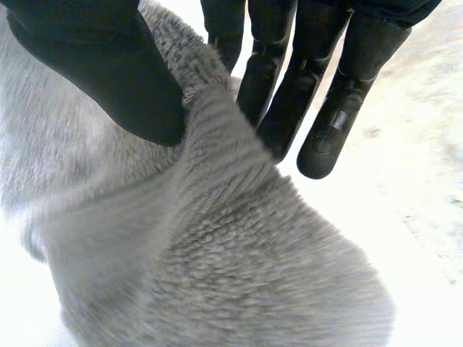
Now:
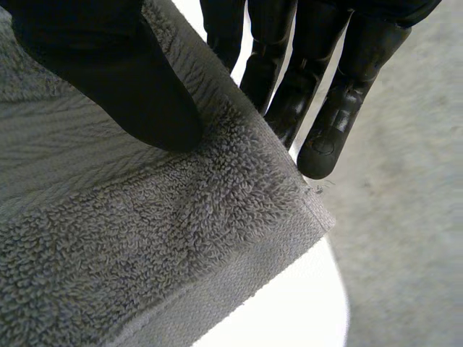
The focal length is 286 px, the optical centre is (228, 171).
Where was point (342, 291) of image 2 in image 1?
out of view
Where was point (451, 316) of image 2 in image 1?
out of view
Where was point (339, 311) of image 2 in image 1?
out of view
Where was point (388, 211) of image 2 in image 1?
out of view
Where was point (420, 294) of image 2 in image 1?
out of view
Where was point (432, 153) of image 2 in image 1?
out of view
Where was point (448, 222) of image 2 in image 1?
out of view
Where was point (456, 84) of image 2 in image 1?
out of view
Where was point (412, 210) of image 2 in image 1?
out of view
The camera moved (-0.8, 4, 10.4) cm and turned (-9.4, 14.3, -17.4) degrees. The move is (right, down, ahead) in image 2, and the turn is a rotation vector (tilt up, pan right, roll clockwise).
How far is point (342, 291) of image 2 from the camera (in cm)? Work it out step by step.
Match in image 1: out of view, so can't triangulate
Estimated depth ≈ 58.3 cm
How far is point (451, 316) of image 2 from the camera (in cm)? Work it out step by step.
Match in image 1: out of view, so can't triangulate
Estimated depth ≈ 51.5 cm
